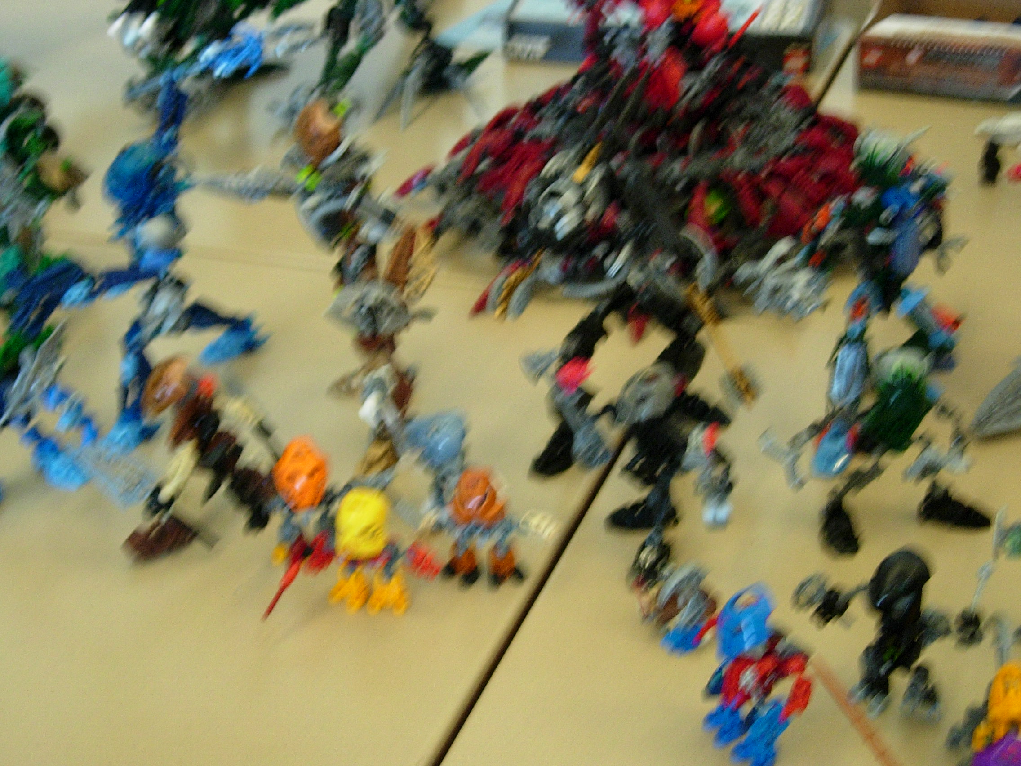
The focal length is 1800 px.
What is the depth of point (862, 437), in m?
0.92
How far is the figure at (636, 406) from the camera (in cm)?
98.5
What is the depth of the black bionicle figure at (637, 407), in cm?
98.5
